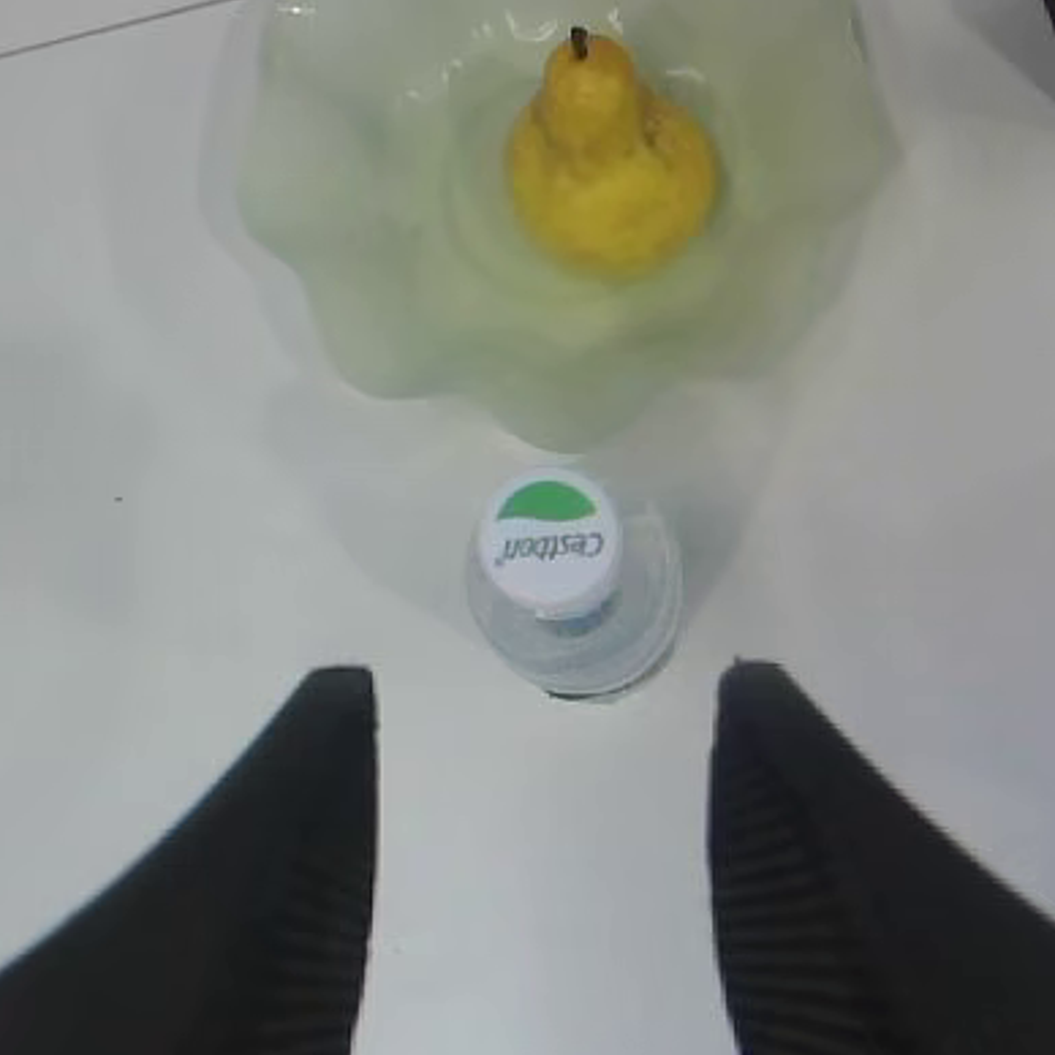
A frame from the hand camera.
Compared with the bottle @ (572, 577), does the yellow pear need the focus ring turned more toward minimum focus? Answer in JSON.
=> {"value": "no"}
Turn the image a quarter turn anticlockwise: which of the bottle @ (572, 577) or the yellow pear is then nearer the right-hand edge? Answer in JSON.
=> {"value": "the bottle"}
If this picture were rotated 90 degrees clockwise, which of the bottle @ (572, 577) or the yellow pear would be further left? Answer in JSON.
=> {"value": "the bottle"}
